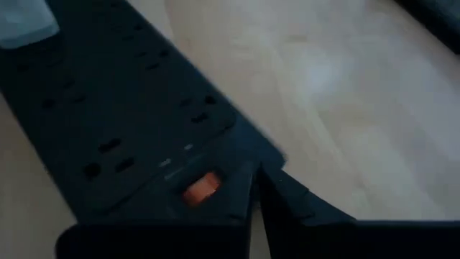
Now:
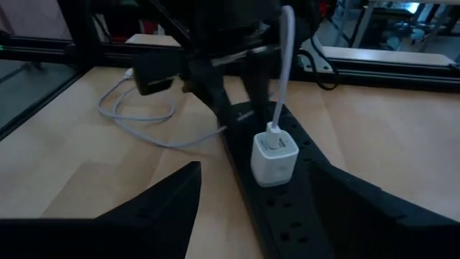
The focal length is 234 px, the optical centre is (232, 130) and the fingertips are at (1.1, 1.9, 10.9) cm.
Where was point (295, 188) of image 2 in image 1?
[81, 50]
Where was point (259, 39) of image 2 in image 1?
out of view
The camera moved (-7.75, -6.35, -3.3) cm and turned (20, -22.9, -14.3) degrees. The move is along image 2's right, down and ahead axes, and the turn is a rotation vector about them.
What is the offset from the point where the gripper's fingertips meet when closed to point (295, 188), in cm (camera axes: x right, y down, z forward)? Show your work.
Match in image 1: (81, 50)
Lens distortion: small
Corrected for the turn = (81, 50) rotated by (-20, 22.9, 14.3) degrees = (206, 122)
Disparity in x = 206 - 295 = -89 px
Pixels from centre = 206 - 232 = -26 px
Depth = (focal length * move right - pixels from centre * move ahead) / disparity = (234 * (-7.75) - (-26) * (-3.3)) / (-89) = (-1813.5 - 85.8) / (-89) = -1899.3 / (-89) = 21.3 cm
Right of the camera = (x - centre x) * depth / focal length = (295 - 232) * 21.3 / 234 = 5.7 cm
Down from the camera = (y - centre y) * depth / focal length = (188 - 130) * 21.3 / 234 = 5.3 cm
Offset = (right, down, depth) - fingertips = (5.7, 5.3, 21.3) - (1.1, 1.9, 10.9) = (4.6, 3.4, 10.4) cm
Between the fingers? no
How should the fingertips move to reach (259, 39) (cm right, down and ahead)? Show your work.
Match in image 1: out of view, so can't triangulate
Depth ≈ 22.9 cm
Right of the camera = (x - centre x) * depth / focal length = (259 - 232) * 22.9 / 234 = 2.6 cm
Down from the camera = (y - centre y) * depth / focal length = (39 - 130) * 22.9 / 234 = -8.9 cm
Offset = (right, down, depth) - fingertips = (2.6, -8.9, 22.9) - (1.1, 1.9, 10.9) = (1.5, -10.8, 12.0) cm
Between the fingers? no
